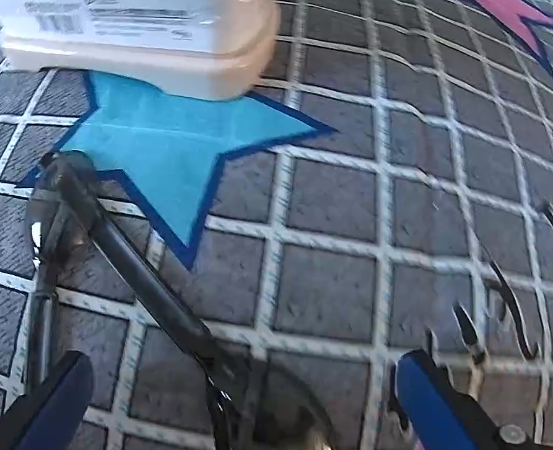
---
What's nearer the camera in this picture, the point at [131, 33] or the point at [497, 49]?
In this photo, of the point at [131, 33] and the point at [497, 49], the one closer to the camera is the point at [131, 33].
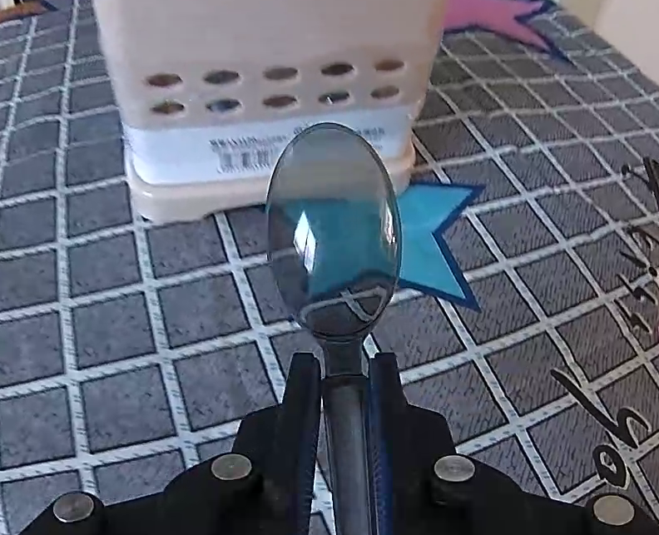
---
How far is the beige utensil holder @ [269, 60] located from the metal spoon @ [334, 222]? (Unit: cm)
From the beige utensil holder @ [269, 60] to the metal spoon @ [334, 222] it is 10.6 centimeters.
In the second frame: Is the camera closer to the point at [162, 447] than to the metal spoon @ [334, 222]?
No
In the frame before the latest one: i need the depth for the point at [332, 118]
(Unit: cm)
The picture puts the point at [332, 118] at a depth of 16.8 centimeters.
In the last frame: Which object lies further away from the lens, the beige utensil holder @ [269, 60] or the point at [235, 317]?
When the beige utensil holder @ [269, 60] and the point at [235, 317] are compared by camera distance, the farther is the point at [235, 317].
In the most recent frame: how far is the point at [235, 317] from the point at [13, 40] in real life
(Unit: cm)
A straight line from the point at [13, 40] to the point at [235, 317] would be 36.4 centimeters long.
